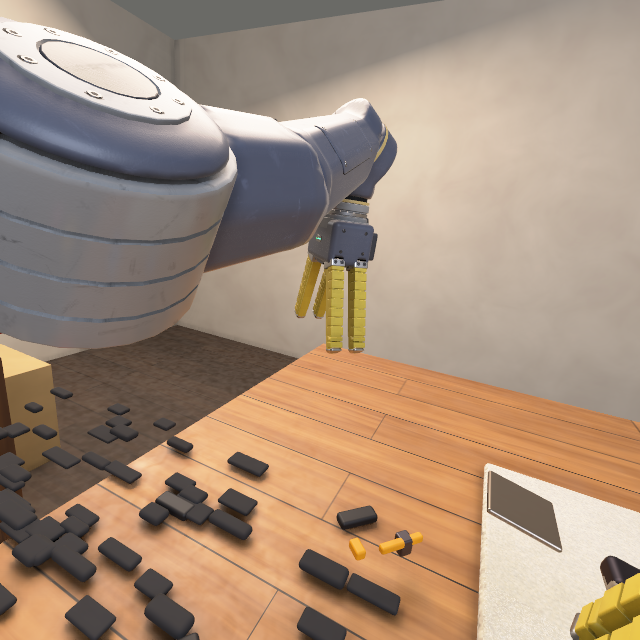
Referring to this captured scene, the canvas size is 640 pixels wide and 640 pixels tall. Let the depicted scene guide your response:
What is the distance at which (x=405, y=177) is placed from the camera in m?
2.375

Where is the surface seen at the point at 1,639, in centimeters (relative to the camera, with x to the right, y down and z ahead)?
(-31.5, 31.6, 35.2)

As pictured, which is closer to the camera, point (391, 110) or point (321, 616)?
point (321, 616)

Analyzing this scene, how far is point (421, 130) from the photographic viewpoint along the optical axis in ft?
7.468

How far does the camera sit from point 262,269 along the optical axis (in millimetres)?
3012

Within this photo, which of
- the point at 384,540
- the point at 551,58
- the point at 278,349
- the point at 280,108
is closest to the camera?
the point at 384,540

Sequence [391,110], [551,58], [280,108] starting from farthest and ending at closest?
1. [280,108]
2. [391,110]
3. [551,58]

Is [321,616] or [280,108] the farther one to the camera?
[280,108]

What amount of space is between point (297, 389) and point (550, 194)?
78.96 inches

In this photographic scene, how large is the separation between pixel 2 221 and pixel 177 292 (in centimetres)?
6.2

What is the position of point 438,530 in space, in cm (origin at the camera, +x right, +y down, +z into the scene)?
(17.7, 31.4, 53.2)

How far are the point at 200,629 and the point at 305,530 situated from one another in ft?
0.563

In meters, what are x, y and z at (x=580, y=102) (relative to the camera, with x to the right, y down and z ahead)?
(1.402, -1.170, 1.918)

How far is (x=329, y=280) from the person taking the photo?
0.427m

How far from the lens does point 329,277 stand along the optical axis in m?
0.426

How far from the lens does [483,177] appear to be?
7.159 feet

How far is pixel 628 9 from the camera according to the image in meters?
1.769

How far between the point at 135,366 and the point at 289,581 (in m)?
2.516

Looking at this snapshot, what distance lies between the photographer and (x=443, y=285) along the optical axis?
7.909ft

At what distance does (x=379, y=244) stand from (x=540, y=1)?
152.5 centimetres

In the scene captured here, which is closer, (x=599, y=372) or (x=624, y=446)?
(x=624, y=446)

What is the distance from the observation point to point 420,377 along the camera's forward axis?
1079mm

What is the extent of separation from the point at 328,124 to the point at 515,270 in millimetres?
2280
